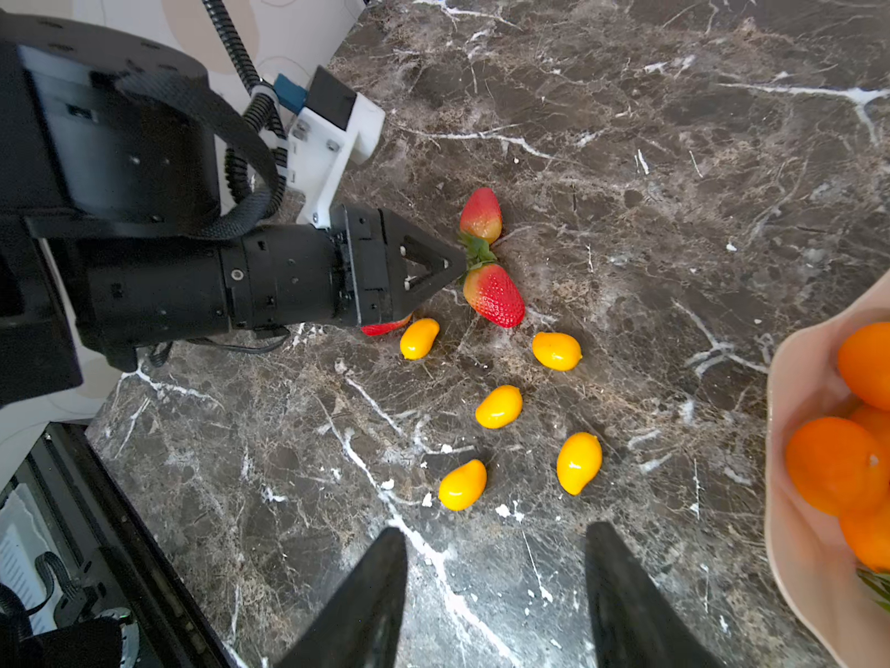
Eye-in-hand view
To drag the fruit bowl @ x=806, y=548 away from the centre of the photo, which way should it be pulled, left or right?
Right.

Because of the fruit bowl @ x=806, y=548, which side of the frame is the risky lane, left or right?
Right.

